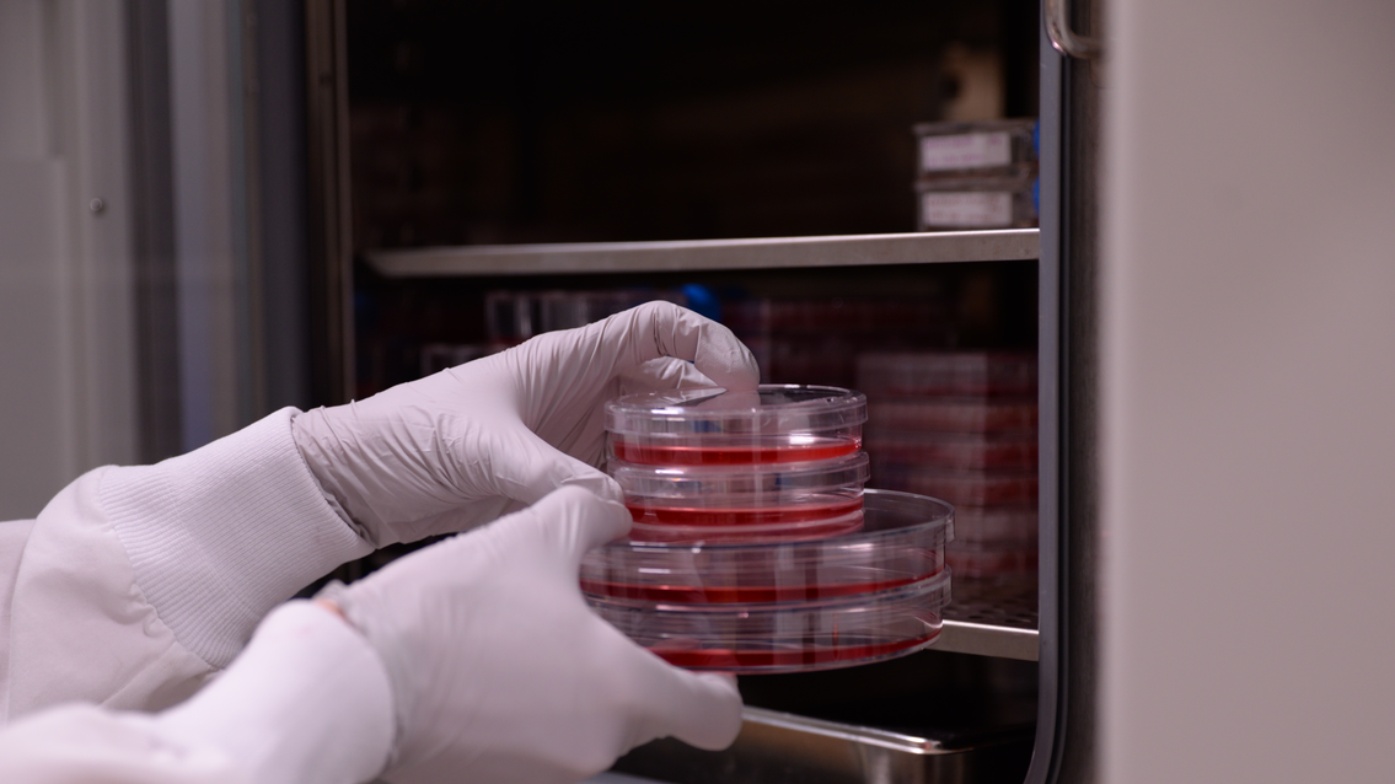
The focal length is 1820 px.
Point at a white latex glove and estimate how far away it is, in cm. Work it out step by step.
Location: (506, 422)
Edge pixels: (325, 492), (735, 338)
Apparent size = √((735 − 325)² + (492 − 338)²) = 438 px
Physical size ≈ 20.0 cm
Depth = focal length × physical size ÷ apparent size = 1820 × 20.0 ÷ 438 = 83.1 cm
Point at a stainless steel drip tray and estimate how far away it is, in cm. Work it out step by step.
Location: (857, 772)
Edge pixels: (617, 762), (1023, 778)
Apparent size = √((1023 − 617)² + (778 − 762)²) = 406 px
Physical size ≈ 19.1 cm
Depth = focal length × physical size ÷ apparent size = 1820 × 19.1 ÷ 406 = 85.6 cm
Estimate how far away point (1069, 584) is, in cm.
76.6
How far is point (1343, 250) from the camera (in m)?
0.574
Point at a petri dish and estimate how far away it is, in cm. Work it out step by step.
Location: (782, 564)
Edge pixels: (584, 586), (950, 536)
Apparent size = √((950 − 584)² + (586 − 536)²) = 369 px
Physical size ≈ 14.9 cm
Depth = focal length × physical size ÷ apparent size = 1820 × 14.9 ÷ 369 = 73.5 cm
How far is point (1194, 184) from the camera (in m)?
0.557
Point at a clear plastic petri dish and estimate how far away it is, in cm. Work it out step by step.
Location: (787, 629)
Edge pixels: (617, 629), (939, 623)
Apparent size = √((939 − 617)² + (629 − 623)²) = 322 px
Physical size ≈ 13.0 cm
Depth = focal length × physical size ÷ apparent size = 1820 × 13.0 ÷ 322 = 73.5 cm
